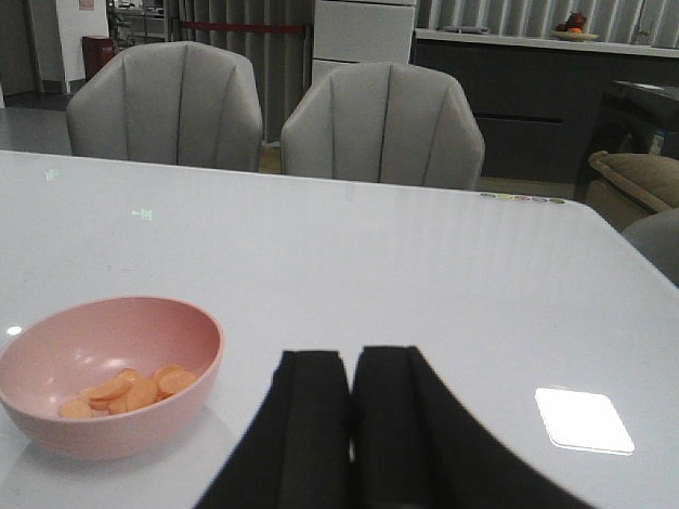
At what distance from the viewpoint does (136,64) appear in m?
1.334

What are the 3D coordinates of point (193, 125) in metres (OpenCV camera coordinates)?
(-0.374, -0.331, 1.361)

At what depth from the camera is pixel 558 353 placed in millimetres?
480

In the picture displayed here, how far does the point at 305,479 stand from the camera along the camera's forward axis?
7.4 cm

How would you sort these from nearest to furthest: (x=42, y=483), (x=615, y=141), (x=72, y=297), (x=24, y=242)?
(x=42, y=483)
(x=72, y=297)
(x=24, y=242)
(x=615, y=141)

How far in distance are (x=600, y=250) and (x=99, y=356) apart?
0.616 m

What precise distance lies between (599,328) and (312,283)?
28.7 cm

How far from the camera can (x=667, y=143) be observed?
1.566 metres

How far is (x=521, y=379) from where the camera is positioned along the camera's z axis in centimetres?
44.1

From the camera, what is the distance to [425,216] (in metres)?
0.788

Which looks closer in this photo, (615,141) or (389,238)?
(389,238)

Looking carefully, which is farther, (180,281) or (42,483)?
(180,281)

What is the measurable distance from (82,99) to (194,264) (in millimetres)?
906

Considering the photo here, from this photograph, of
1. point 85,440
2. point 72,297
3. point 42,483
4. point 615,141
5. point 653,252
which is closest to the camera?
point 85,440

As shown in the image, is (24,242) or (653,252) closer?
(24,242)

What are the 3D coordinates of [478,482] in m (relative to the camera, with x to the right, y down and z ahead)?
(0.018, 0.030, 0.072)

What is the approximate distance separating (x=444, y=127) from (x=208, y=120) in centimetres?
58.5

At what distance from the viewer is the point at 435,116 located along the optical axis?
125.4cm

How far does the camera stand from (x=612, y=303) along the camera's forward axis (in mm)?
574

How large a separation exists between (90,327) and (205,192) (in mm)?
459

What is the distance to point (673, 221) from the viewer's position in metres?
0.702

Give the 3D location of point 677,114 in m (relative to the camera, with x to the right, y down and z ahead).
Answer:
(0.990, -0.411, 1.570)

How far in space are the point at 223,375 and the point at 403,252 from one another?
1.016 feet
